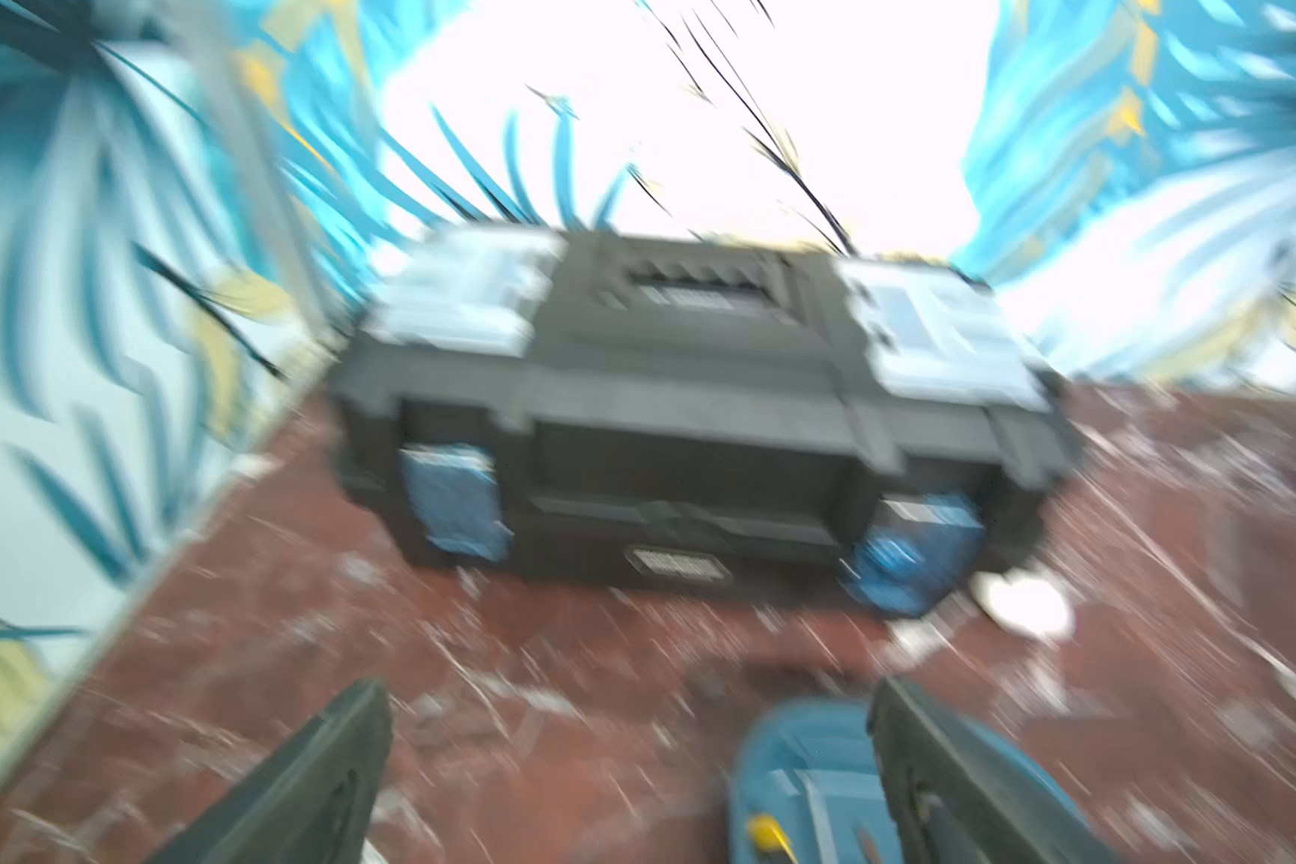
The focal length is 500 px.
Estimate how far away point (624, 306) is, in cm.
29.5
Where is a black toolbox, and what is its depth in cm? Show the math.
Pixel: (688, 418)
Endpoints: (329, 376), (1077, 459)
Size in pixels = √((1077 - 329)² + (459 - 376)²) = 753 px
Physical size ≈ 37.4 cm
Depth = focal length · physical size / size in pixels = 500 · 37.4 / 753 = 24.8 cm
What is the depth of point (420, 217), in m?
0.531
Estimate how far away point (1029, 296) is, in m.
0.557
